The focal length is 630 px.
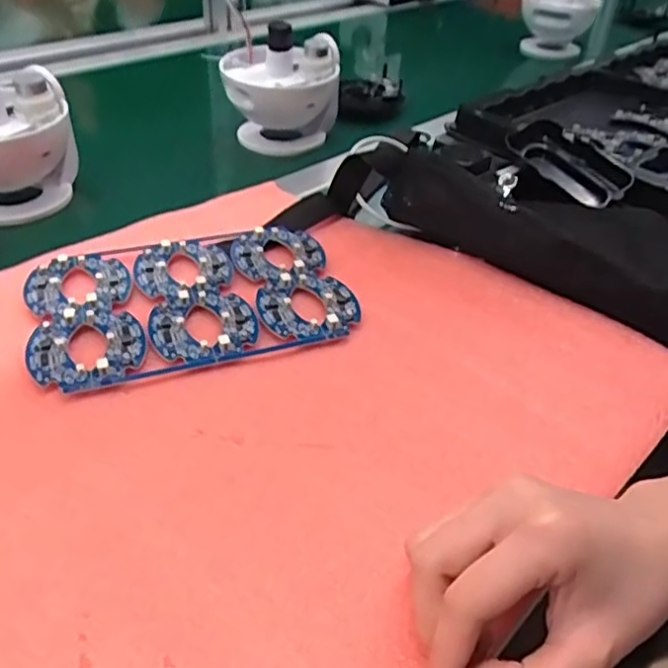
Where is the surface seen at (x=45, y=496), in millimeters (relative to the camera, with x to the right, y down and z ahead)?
(-139, 78, 302)

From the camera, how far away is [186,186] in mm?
1262

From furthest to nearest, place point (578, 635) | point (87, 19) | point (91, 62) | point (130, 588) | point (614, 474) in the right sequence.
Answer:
point (87, 19) → point (91, 62) → point (614, 474) → point (130, 588) → point (578, 635)

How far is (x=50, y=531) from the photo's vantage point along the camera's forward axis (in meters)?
0.288

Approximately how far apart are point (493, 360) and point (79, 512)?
0.813 ft

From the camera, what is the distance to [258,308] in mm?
415

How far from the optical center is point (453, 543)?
9.74 inches

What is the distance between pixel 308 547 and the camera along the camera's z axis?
290 mm

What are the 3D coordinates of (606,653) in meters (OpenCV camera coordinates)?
(0.101, 0.119, 0.233)

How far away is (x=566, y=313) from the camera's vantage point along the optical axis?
0.428 meters

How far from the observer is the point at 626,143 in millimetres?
616

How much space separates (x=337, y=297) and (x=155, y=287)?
12.3cm

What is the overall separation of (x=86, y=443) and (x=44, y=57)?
101.9 centimetres

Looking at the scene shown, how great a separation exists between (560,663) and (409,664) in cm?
5.9

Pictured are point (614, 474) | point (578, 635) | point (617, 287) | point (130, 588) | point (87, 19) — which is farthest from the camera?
point (87, 19)

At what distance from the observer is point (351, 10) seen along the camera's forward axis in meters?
1.322

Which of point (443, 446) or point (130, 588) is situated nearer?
point (130, 588)

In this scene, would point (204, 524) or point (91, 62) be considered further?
point (91, 62)

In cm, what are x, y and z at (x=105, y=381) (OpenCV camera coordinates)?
(-13.0, 2.7, 35.5)

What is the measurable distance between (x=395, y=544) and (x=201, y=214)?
33.5cm

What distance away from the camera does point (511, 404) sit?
367 millimetres

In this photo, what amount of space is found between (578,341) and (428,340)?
0.098 meters

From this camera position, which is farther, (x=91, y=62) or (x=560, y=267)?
(x=91, y=62)
